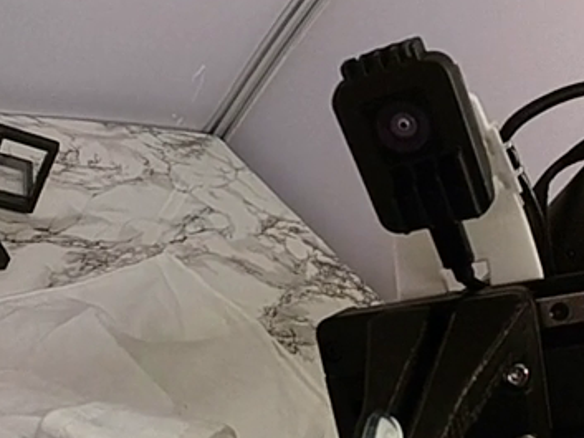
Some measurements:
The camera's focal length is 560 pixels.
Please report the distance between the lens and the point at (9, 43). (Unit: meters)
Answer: around 0.543 m
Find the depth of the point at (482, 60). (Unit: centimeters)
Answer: around 71.8 cm
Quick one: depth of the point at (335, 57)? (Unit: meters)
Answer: around 0.836 m
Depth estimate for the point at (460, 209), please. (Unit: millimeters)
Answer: around 154 mm
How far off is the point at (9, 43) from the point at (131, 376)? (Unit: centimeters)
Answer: around 39.4 cm
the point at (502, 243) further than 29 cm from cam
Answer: no
